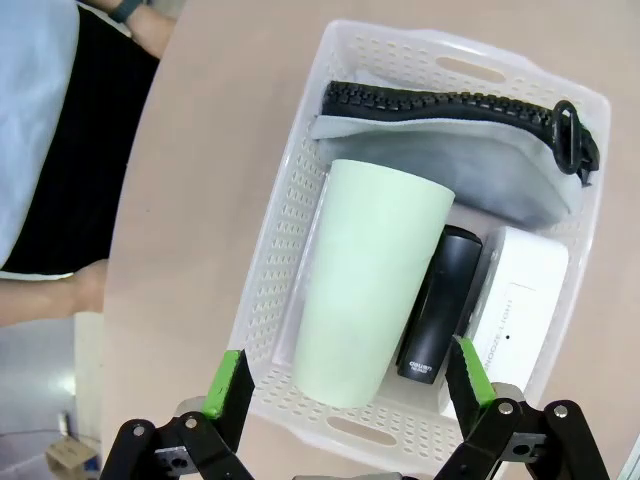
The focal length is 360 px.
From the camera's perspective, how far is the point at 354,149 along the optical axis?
23.0 centimetres

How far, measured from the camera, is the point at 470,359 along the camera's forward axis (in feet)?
0.40

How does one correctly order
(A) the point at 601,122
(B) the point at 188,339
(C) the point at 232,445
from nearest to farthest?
(C) the point at 232,445
(A) the point at 601,122
(B) the point at 188,339

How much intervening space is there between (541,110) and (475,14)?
165mm

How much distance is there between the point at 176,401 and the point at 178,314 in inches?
3.89

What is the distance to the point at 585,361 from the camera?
23.8 centimetres

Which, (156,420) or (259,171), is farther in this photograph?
(156,420)

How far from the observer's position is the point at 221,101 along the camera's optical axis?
0.32 m

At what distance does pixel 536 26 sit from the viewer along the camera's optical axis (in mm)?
240

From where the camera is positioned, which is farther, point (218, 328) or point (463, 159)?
point (218, 328)

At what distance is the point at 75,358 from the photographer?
153.9 centimetres

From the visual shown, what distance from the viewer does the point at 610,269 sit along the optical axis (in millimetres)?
232

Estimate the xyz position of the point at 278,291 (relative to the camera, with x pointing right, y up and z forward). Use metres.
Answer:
(-0.031, -0.034, 0.267)

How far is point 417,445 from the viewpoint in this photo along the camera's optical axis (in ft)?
0.74

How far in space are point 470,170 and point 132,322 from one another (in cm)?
35.8

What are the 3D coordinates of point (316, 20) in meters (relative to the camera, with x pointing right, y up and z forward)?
(-0.004, 0.209, 0.293)

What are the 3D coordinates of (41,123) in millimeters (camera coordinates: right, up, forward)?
(-272, 119, 264)

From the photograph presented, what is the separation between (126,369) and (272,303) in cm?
23.5

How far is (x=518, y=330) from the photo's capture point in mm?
190

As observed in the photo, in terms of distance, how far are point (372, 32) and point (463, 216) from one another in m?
0.15

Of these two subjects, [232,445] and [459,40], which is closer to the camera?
[232,445]

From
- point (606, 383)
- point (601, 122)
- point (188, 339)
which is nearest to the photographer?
point (601, 122)

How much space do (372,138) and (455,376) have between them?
5.77 inches
